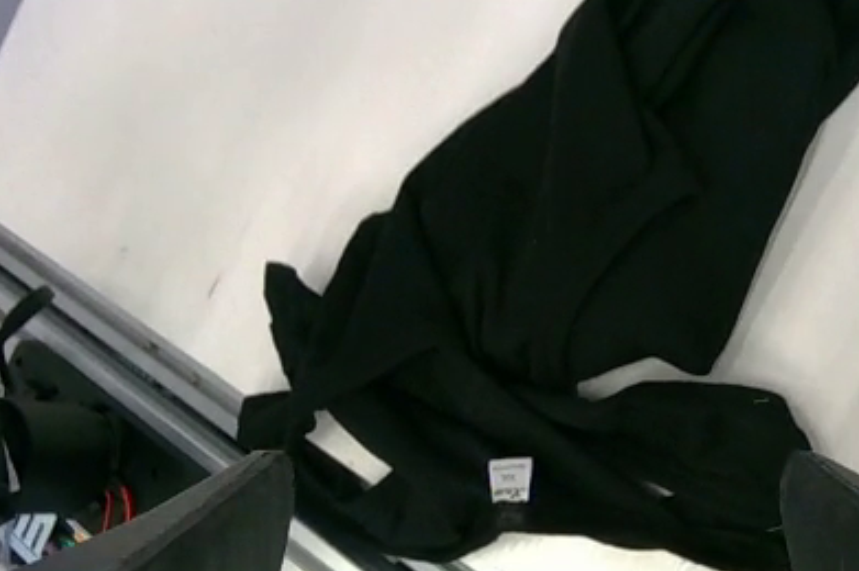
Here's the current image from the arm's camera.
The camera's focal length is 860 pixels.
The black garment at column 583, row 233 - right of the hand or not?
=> Yes.
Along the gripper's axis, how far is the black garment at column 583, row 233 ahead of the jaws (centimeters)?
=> 19.1
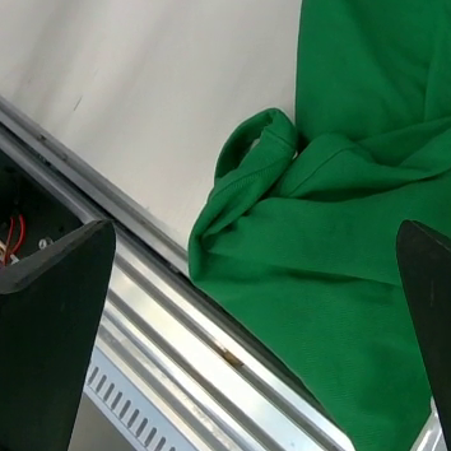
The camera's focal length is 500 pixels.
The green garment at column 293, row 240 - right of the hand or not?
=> Yes.
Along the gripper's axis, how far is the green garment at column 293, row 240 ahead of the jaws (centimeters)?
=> 8.6
